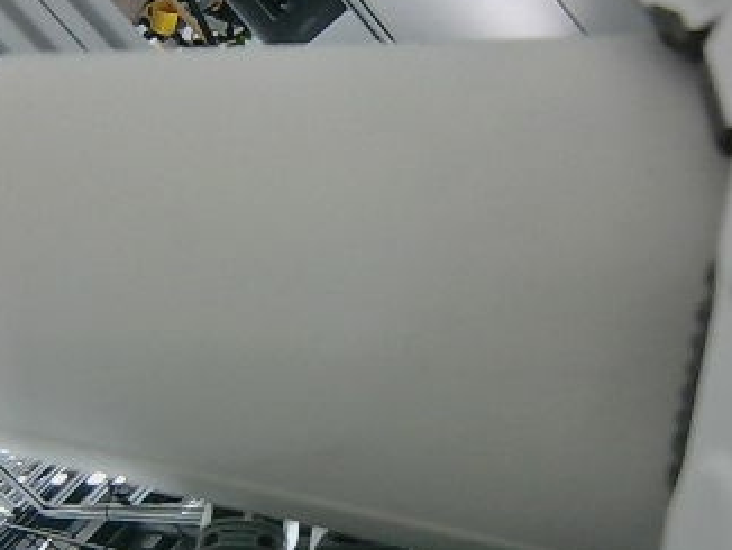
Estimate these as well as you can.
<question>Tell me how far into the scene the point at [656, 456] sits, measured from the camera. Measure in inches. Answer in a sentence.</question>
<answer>Seen from the camera, the point at [656, 456] lies at a depth of 4.3 in.</answer>
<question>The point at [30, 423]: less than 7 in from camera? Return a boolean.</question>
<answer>true</answer>
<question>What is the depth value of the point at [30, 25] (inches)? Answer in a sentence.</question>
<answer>The point at [30, 25] has a depth from the camera of 19.4 in.</answer>
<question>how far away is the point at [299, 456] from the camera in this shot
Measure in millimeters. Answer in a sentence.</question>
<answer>The estimated depth of the point at [299, 456] from the camera is 124 mm.</answer>
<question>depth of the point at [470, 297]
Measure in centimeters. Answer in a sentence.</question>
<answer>The camera sees the point at [470, 297] at a depth of 11.2 cm.</answer>
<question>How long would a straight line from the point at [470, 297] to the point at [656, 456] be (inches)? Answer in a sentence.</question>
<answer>The point at [470, 297] and the point at [656, 456] sit about 1.0 in from each other.</answer>
